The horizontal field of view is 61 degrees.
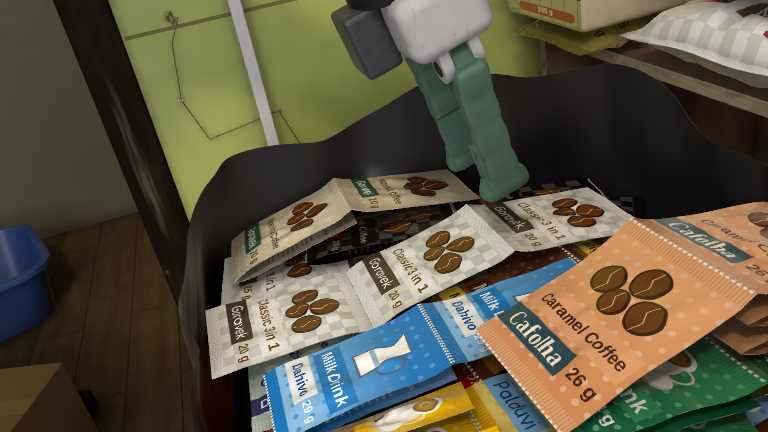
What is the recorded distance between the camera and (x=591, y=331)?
30.9cm

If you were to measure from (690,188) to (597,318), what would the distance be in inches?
8.90

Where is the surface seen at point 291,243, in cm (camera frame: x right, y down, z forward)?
(-6.7, 2.0, 47.3)

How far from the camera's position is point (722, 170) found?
452 millimetres

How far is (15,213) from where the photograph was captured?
195.6cm

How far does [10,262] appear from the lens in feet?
5.795

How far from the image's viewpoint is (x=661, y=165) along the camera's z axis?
49.7 cm

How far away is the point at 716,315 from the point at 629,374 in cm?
4.7

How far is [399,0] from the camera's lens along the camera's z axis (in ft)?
1.048

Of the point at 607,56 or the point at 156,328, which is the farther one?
the point at 156,328

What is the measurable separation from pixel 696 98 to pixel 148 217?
66.4 cm

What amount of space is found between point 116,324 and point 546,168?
1.258m

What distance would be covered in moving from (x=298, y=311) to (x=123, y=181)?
1.767 meters

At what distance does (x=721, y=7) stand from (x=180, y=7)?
1.500 ft

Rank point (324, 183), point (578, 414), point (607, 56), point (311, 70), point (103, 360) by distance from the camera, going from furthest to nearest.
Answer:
1. point (103, 360)
2. point (311, 70)
3. point (607, 56)
4. point (324, 183)
5. point (578, 414)

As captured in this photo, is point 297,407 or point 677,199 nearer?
point 297,407

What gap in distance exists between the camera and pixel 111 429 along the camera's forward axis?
1.212 meters

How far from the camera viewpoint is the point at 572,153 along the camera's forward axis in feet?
1.792

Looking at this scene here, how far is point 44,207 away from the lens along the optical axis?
1.974 metres

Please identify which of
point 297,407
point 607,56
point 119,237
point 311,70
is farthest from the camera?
point 119,237

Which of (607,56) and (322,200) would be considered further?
(607,56)

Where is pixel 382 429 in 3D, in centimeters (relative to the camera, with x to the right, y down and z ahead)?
(-0.1, 10.5, 32.0)

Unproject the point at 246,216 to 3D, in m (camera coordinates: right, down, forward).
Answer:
(-0.115, 0.000, 0.543)
